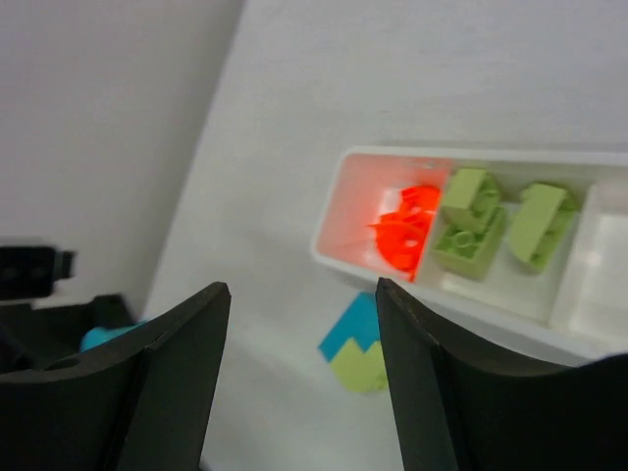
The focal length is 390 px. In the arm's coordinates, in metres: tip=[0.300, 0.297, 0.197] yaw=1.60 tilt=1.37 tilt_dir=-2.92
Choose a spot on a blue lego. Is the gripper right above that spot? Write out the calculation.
Blue lego: at (358, 324)
Going straight down, the gripper lands at: (482, 340)
Offset right in the image ≈ -0.082 m
Offset up in the image ≈ 0.018 m
Image right, in the arm's axes = (cos(yaw), sin(yaw)) = (cos(1.60), sin(1.60)) = (-0.029, 1.000)
Image up, in the arm's axes = (-sin(yaw), cos(yaw)) = (-1.000, -0.029)
Move = offset right × image right + offset up × image up = -0.082 × (-0.029, 1.000) + 0.018 × (-1.000, -0.029) = (-0.016, -0.083) m
New position = tip + move = (0.300, 0.297) + (-0.016, -0.083) = (0.284, 0.214) m
Distance to move = √((-0.016)² + (-0.083)²) = 0.085 m
Lined up (within 0.02 m)? 0.085 ≥ 0.02, so no
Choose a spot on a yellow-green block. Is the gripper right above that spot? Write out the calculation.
Yellow-green block: at (360, 370)
Going straight down, the gripper lands at: (482, 340)
Offset right in the image ≈ -0.084 m
Offset up in the image ≈ -0.016 m
Image right, in the arm's axes = (cos(yaw), sin(yaw)) = (cos(1.60), sin(1.60)) = (-0.029, 1.000)
Image up, in the arm's axes = (-sin(yaw), cos(yaw)) = (-1.000, -0.029)
Move = offset right × image right + offset up × image up = -0.084 × (-0.029, 1.000) + (-0.016) × (-1.000, -0.029) = (0.018, -0.084) m
New position = tip + move = (0.300, 0.297) + (0.018, -0.084) = (0.318, 0.213) m
Distance to move = √(0.018² + (-0.084)²) = 0.086 m
Lined up (within 0.02 m)? 0.086 ≥ 0.02, so no
